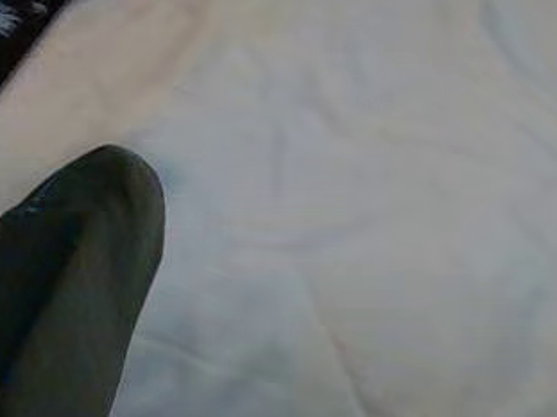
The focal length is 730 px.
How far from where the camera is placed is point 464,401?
30.8 centimetres

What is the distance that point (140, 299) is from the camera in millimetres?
99

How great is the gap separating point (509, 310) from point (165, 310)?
15.2cm

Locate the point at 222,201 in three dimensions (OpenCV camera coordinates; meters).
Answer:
(-0.027, -0.004, 0.366)

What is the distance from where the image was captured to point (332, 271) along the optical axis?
13.26 inches

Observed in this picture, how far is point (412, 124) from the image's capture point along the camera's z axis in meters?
0.417

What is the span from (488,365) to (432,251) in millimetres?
57

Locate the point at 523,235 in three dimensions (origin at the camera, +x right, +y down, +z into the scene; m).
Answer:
(0.119, 0.013, 0.348)

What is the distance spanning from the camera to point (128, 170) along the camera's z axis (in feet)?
0.317

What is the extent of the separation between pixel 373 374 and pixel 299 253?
6.4 cm

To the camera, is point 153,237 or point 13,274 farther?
point 153,237

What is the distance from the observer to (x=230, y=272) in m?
0.339

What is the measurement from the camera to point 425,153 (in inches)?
15.55

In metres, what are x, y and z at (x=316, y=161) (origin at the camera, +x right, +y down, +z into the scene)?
(0.020, -0.025, 0.387)

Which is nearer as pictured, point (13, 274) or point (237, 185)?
point (13, 274)

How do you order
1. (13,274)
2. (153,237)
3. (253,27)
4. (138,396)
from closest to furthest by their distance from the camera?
(13,274)
(153,237)
(138,396)
(253,27)

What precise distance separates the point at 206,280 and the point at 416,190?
0.115 meters

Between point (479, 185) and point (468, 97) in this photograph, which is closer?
point (479, 185)

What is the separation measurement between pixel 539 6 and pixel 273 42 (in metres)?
0.224

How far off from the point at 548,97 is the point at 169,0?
283 millimetres

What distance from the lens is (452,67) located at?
18.57 inches

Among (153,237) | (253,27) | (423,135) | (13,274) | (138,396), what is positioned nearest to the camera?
(13,274)

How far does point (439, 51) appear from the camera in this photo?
19.18 inches
